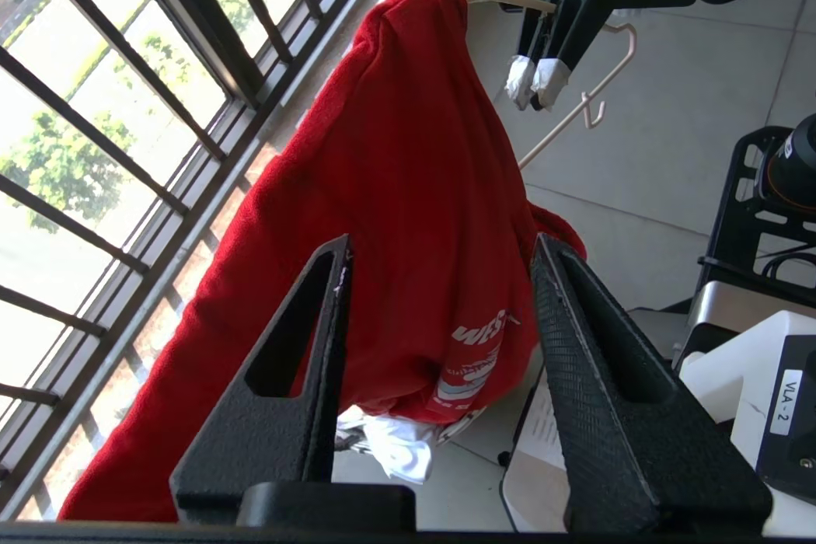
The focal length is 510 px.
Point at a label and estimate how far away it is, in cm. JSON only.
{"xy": [785, 402], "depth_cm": 29.1}
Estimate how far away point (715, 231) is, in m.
0.590
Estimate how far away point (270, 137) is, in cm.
104.2
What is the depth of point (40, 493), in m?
0.831
